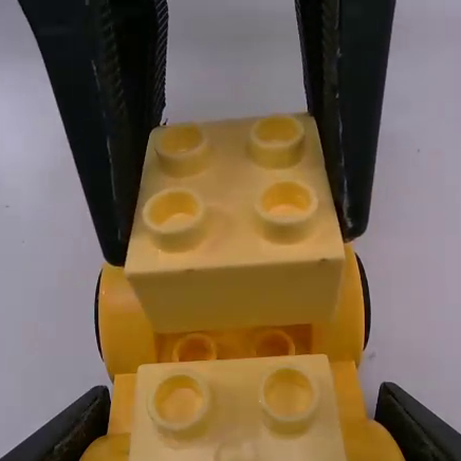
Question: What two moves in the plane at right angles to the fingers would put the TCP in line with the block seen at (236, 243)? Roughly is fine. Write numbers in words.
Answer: left by two millimetres; up by forty-seven millimetres

